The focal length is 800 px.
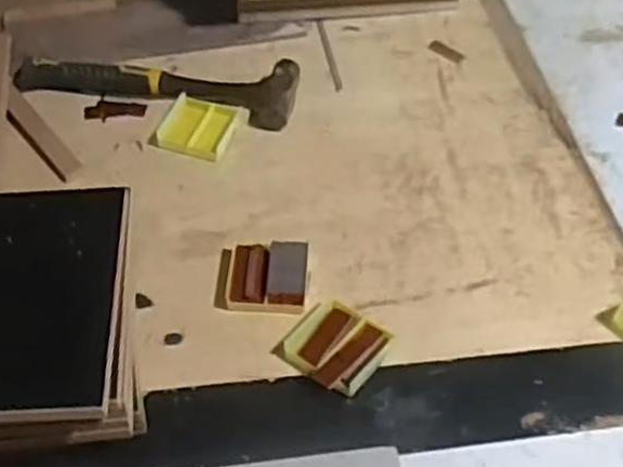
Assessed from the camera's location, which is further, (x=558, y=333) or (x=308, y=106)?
(x=308, y=106)

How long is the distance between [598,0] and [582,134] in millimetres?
201

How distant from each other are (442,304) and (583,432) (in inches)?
5.74

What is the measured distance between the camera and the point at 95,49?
840 mm

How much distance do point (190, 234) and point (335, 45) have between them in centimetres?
28.0

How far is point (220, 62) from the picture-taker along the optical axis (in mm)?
827

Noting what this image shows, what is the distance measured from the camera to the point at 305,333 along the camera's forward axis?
2.011 feet

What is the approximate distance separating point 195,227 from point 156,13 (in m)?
0.294

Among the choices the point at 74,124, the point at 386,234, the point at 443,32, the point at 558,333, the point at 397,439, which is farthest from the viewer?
the point at 443,32

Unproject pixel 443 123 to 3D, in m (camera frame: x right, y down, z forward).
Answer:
(0.122, -0.100, 0.772)

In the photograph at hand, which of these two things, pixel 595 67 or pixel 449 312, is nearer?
pixel 449 312

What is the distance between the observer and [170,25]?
2.834 feet

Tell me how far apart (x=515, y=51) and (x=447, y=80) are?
78mm

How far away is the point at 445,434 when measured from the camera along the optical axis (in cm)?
56.8

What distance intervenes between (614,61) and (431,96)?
18.1 centimetres

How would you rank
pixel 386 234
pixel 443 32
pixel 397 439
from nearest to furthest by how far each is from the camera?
pixel 397 439 → pixel 386 234 → pixel 443 32

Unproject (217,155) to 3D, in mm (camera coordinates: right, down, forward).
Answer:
(-89, -72, 752)

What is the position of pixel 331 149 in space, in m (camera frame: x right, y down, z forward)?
(0.017, -0.076, 0.753)

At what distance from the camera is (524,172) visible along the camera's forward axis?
2.407 feet

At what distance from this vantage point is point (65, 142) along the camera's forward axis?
0.756 metres

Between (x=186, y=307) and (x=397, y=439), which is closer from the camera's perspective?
(x=397, y=439)

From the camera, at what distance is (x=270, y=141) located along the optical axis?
2.497 feet

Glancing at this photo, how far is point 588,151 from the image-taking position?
0.744m
